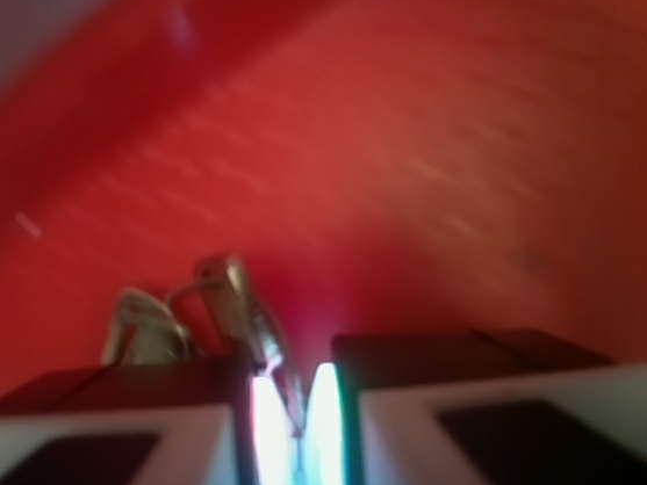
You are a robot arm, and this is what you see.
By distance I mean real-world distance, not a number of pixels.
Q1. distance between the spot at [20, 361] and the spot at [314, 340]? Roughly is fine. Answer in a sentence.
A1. A string stretched from the spot at [20, 361] to the spot at [314, 340] would measure 6 cm.

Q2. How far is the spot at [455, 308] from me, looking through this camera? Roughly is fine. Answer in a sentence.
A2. From where the picture was taken, the spot at [455, 308] is about 6 cm away.

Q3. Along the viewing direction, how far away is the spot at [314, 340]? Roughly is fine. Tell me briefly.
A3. The depth at the spot at [314, 340] is 7 cm.

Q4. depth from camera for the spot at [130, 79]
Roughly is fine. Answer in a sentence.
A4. The z-distance from the camera to the spot at [130, 79] is 7 cm.

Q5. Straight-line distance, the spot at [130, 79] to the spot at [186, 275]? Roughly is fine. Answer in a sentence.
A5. The distance of the spot at [130, 79] from the spot at [186, 275] is about 4 cm.

